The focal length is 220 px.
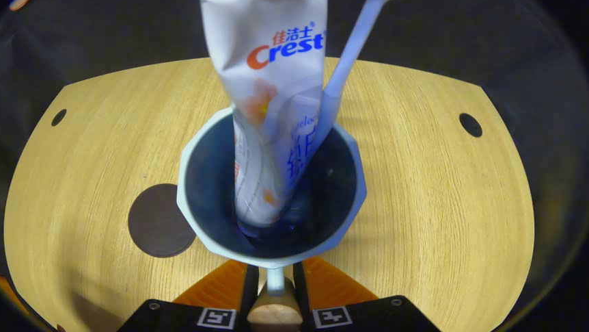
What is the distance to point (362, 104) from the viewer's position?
0.247 m

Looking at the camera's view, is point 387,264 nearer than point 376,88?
Yes

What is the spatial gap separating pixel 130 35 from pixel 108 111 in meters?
0.156

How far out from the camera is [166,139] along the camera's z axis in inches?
8.85

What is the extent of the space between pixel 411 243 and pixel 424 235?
1.9 centimetres

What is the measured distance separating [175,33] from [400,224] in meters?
0.416

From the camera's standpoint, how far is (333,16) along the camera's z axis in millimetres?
230

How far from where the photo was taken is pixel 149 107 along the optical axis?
0.249 metres

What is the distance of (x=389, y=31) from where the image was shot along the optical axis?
0.243 metres

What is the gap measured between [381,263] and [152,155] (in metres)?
0.271

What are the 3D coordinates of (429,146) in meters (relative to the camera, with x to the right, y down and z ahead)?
(0.164, -0.025, 0.228)

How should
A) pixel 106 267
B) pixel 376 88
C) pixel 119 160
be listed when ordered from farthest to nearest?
pixel 376 88, pixel 119 160, pixel 106 267

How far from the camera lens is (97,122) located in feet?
0.771

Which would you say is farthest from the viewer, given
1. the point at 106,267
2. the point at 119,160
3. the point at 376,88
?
the point at 376,88

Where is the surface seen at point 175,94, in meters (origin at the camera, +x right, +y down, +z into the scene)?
(-0.166, -0.115, 0.260)

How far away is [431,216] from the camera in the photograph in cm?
19.1

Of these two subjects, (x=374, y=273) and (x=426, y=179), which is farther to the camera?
(x=426, y=179)

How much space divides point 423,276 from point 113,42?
0.585 meters

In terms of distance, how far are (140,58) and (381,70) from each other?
0.426 metres

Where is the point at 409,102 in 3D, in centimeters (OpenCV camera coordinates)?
(15.9, -9.5, 25.8)

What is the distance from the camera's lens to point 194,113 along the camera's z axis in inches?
9.67

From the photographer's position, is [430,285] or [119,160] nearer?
[430,285]

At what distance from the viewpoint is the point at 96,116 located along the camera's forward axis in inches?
9.48
